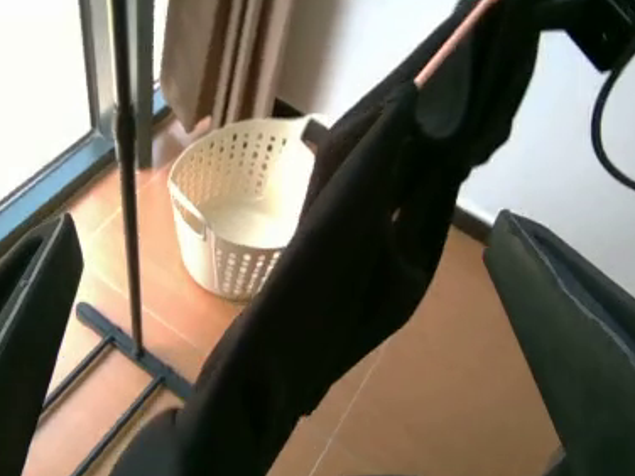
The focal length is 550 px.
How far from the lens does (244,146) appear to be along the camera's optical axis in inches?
58.46

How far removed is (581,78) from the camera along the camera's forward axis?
136.0 centimetres

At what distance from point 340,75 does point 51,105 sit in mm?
844

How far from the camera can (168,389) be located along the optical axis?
4.315 feet

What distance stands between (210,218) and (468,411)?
875mm

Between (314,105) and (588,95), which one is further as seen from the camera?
(314,105)

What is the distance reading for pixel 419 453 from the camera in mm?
1382

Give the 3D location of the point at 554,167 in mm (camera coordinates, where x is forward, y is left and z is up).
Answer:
(1540, -615, 183)

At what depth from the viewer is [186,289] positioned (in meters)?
1.486

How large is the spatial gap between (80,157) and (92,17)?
46.3cm

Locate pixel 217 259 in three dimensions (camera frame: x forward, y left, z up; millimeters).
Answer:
(1289, 241, -49)

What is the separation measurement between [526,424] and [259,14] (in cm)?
127.1

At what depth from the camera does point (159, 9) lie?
1417mm

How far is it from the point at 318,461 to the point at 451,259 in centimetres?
75.3

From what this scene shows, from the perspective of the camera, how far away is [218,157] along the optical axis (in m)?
1.469

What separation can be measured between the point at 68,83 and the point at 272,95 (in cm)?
59.0

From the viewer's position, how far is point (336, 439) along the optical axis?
1.349 m

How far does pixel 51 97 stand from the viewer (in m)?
1.476

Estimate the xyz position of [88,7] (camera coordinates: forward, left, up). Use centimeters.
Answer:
(128.3, 55.3, 55.9)

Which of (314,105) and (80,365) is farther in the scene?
(314,105)

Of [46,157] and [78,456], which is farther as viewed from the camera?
[46,157]
